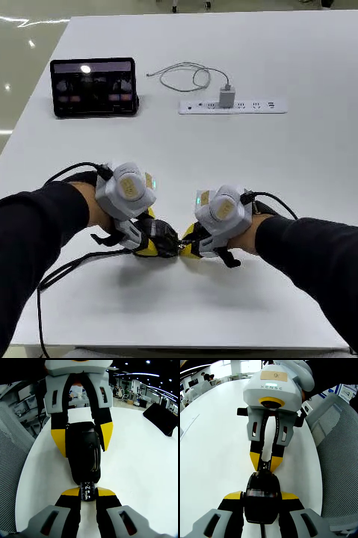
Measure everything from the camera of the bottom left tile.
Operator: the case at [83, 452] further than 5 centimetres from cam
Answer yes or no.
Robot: Yes.
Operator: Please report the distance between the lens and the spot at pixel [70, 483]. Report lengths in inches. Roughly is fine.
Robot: 5 inches.
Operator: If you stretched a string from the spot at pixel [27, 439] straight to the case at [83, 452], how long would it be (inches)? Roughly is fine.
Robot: 9 inches.
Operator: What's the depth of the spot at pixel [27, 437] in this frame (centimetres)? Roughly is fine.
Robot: 21 centimetres.
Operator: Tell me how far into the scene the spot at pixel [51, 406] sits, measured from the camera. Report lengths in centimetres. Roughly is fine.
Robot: 8 centimetres.
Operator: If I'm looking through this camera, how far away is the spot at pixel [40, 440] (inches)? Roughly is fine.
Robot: 9 inches.
